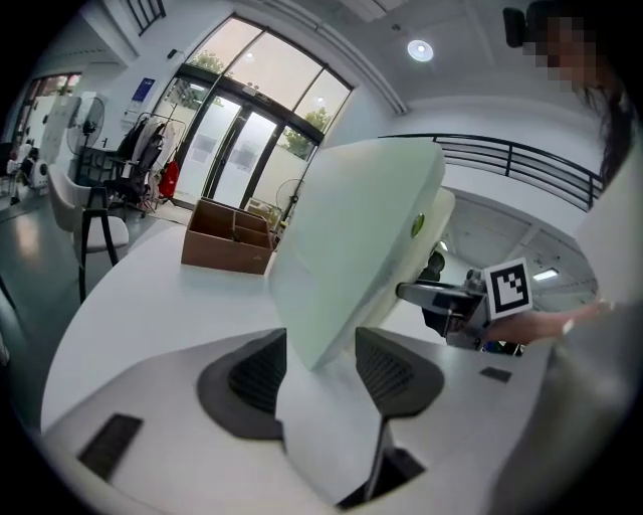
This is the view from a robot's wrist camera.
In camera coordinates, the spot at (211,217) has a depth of 12.7 inches.
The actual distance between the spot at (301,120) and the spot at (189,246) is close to 145.7 inches.
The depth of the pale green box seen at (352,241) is 7.1 inches.
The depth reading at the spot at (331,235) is 8.3 inches.
